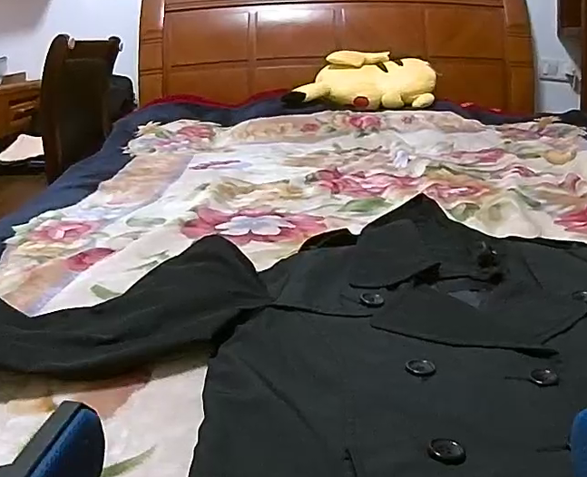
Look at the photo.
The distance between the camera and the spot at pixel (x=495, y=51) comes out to 156.1 centimeters.
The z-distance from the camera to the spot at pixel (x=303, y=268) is 48.9 centimeters.
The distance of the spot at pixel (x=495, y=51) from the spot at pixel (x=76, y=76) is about 118.5 centimeters.
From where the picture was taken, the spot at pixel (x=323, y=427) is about 29.7 centimeters away.
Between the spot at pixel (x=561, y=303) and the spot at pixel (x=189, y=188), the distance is 61.0 centimeters.
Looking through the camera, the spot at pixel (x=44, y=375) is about 35.6 centimeters away.
